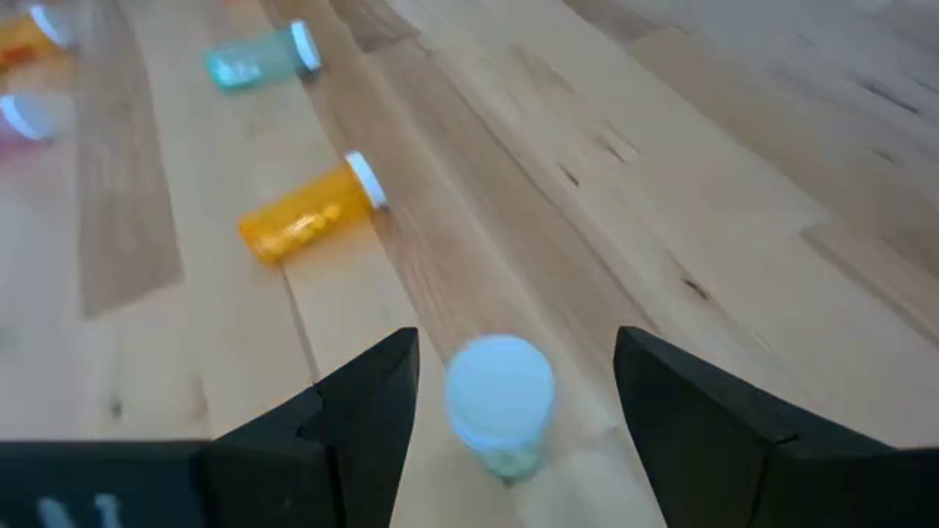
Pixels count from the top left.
how far do the fingers have to go forward to get to the small teal bottle
Use centimeters. No need to be exact. 22
How far must the arm move sideways so the gripper is aligned with the white cap at [367, 176] (centimeters)? No need to be exact. Use signs: + is right. -6
Horizontally speaking, is the small teal bottle right of the tool tip? Yes or no? no
find the forward offset of the white cap at [367, 176] from the fingertips along the gripper's axis
Use centimeters. No need to be exact. 12
